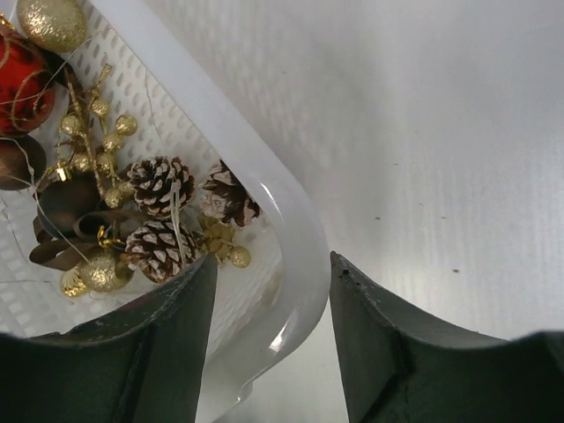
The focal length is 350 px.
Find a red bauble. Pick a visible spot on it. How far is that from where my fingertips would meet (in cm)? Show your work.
Where the fingertips would meet: pixel (273, 261), depth ≈ 14.9 cm
Red bauble: pixel (26, 84), depth ≈ 21.7 cm
Forward = object depth - fingertip depth = 21.7 - 14.9 = 6.8 cm
Right of the fingertips ≈ -15.9 cm
Down from the fingertips ≈ -10.3 cm
Total distance = √(forward² + right² + down²) = √(6.8² + (-15.9)² + (-10.3)²) = 20.1 cm
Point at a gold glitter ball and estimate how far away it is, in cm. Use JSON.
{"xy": [54, 24], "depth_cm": 21.0}
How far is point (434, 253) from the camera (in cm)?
17.8
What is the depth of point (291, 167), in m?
0.20
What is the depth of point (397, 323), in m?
0.08
